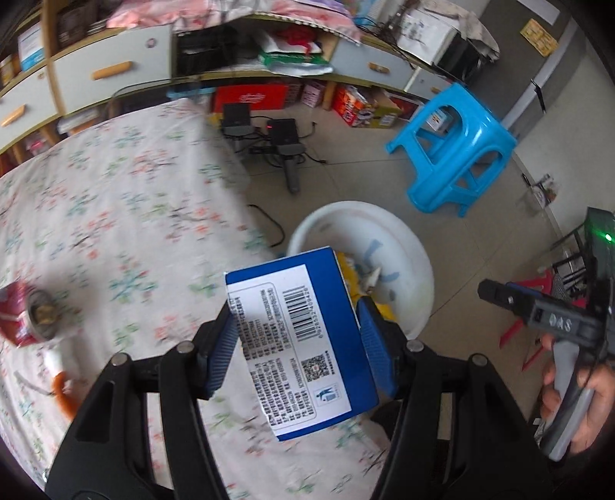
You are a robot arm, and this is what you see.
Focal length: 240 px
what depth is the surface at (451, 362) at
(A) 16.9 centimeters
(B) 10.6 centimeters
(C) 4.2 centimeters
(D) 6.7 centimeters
(D) 6.7 centimeters
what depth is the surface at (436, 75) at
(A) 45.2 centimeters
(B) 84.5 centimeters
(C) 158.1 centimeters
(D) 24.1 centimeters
(B) 84.5 centimeters
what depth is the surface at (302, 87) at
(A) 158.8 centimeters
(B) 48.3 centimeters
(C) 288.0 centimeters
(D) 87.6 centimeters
(D) 87.6 centimeters
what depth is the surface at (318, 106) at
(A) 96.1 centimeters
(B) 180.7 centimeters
(A) 96.1 centimeters
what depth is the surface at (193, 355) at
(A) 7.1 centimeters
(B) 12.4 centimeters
(A) 7.1 centimeters
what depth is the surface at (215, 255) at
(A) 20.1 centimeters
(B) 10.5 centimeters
(A) 20.1 centimeters
